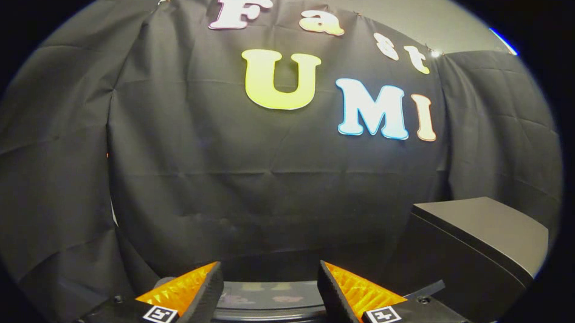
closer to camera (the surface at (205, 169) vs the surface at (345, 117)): surface at (205, 169)
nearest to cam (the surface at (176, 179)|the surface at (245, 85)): surface at (176, 179)
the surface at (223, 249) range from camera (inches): 27
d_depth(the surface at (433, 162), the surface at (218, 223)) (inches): 9
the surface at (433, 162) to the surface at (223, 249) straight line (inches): 46
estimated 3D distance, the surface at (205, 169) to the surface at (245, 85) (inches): 15
